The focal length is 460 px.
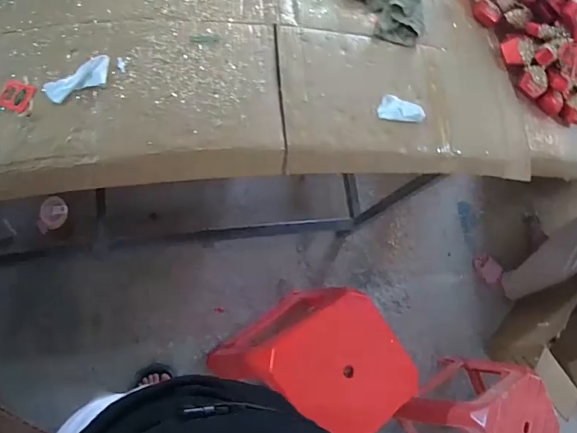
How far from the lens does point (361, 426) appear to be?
96.3 cm

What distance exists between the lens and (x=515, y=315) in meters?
1.546

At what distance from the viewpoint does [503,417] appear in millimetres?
999

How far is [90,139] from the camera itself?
25.72 inches

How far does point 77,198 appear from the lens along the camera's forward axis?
4.090ft

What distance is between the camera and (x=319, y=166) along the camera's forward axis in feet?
2.525

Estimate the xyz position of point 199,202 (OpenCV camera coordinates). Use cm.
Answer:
(-27.3, -4.6, 138.6)

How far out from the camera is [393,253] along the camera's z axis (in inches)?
61.38

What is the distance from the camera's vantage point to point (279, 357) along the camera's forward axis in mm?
938

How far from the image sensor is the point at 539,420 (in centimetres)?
103.3

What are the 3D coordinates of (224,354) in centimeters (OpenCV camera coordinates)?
(-19.5, 38.3, 127.4)

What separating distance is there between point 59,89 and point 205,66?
24.8 centimetres

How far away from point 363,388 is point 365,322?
0.153m

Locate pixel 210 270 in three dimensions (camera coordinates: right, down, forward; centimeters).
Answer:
(-24.2, 15.6, 139.3)
